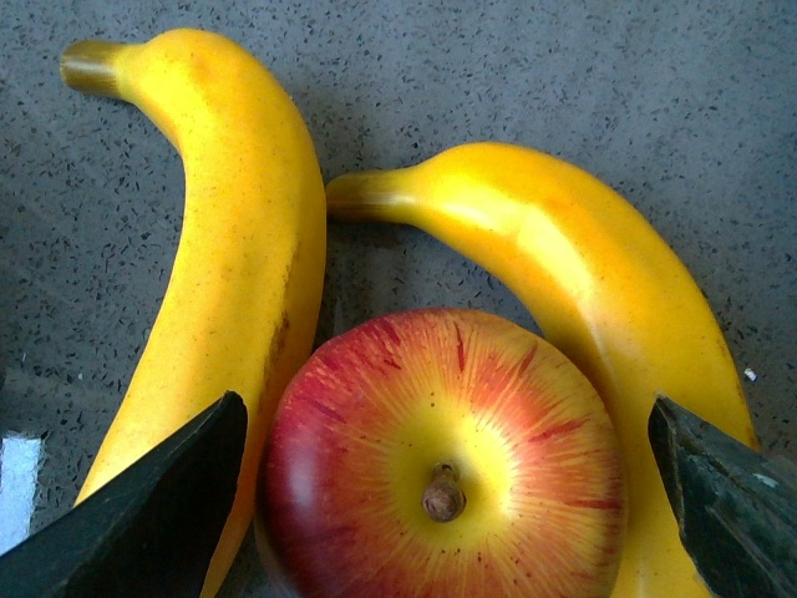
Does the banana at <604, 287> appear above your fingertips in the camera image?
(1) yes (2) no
1

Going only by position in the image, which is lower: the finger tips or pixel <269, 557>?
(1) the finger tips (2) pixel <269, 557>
2

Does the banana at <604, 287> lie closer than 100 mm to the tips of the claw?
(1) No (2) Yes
2

